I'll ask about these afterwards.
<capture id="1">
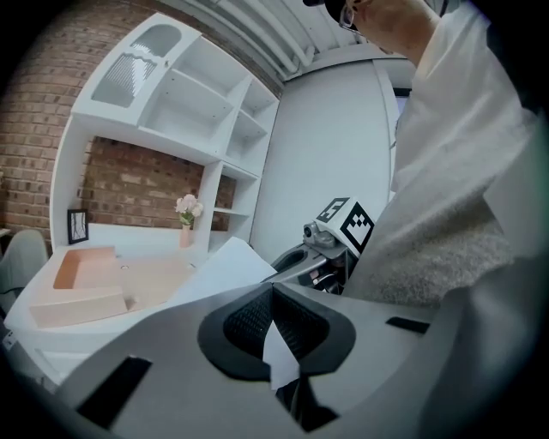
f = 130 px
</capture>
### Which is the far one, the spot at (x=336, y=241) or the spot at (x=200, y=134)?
the spot at (x=200, y=134)

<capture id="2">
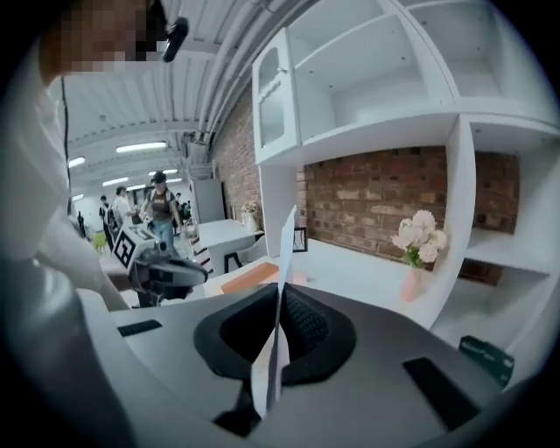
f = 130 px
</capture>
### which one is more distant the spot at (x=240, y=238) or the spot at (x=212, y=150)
the spot at (x=212, y=150)

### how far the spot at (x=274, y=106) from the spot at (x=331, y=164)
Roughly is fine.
39 cm

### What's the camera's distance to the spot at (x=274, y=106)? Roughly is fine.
45 cm

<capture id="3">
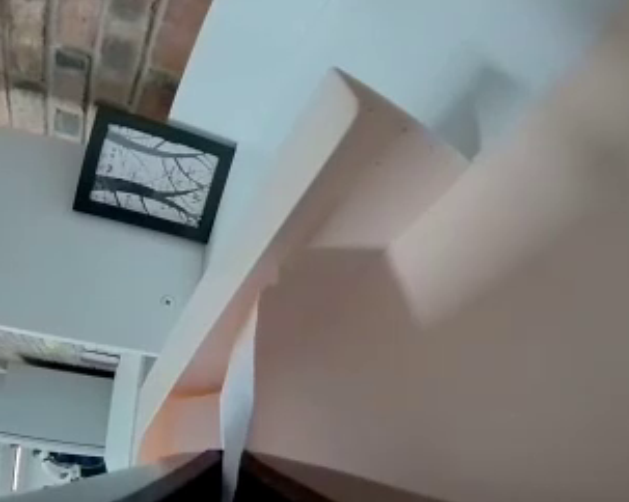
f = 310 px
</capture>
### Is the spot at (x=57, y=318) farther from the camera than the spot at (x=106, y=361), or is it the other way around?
the spot at (x=106, y=361)

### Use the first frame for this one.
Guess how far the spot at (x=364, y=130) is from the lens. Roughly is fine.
72 cm

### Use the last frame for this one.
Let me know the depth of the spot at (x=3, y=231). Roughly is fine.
21 cm

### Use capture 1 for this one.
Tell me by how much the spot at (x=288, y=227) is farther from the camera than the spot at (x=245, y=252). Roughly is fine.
89 cm

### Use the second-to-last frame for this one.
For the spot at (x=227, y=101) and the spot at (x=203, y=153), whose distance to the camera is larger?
the spot at (x=203, y=153)

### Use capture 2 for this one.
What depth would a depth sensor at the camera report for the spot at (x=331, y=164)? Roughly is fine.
64 cm

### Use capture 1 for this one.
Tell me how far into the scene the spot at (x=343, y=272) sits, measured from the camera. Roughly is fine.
16 cm

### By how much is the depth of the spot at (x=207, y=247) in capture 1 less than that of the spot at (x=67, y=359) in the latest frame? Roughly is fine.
82 cm

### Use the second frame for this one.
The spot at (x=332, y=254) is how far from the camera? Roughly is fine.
64 cm

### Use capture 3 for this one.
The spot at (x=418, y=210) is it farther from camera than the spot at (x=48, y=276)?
nope

